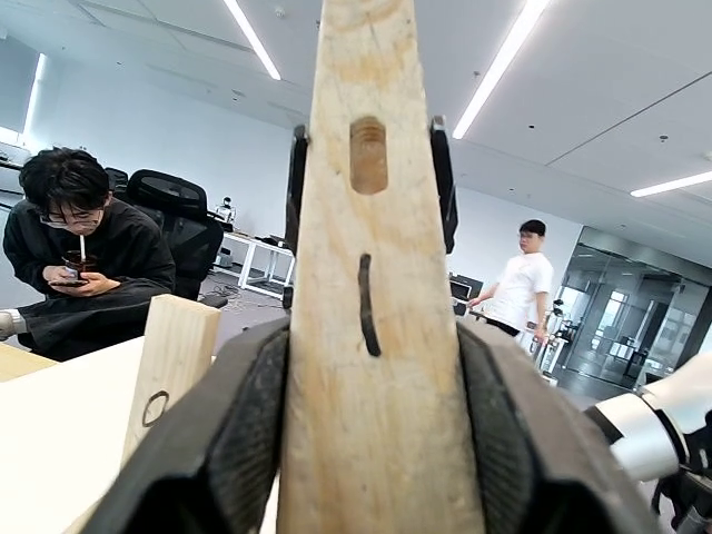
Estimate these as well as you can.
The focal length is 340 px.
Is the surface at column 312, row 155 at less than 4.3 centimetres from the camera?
nope

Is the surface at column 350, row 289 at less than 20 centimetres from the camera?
yep

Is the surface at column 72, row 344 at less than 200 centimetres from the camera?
yep

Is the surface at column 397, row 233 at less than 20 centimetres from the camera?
yep

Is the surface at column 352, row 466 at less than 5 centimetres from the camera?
nope

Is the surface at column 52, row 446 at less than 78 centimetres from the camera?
yep

